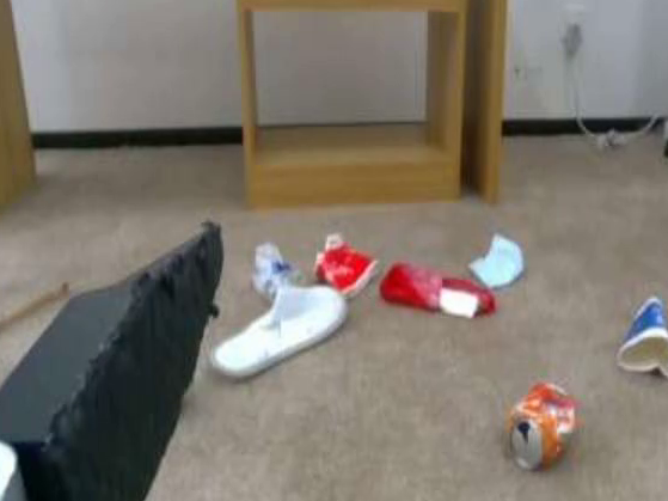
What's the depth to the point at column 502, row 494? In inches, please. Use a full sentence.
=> The depth of the point at column 502, row 494 is 27.5 in.
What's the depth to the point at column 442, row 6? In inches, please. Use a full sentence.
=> The depth of the point at column 442, row 6 is 57.1 in.
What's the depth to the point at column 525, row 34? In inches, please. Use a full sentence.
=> The depth of the point at column 525, row 34 is 81.3 in.
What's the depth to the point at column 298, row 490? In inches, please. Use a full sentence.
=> The depth of the point at column 298, row 490 is 28.9 in.
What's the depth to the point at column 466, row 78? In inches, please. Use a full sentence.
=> The depth of the point at column 466, row 78 is 64.7 in.
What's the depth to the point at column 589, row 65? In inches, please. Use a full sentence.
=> The depth of the point at column 589, row 65 is 82.6 in.
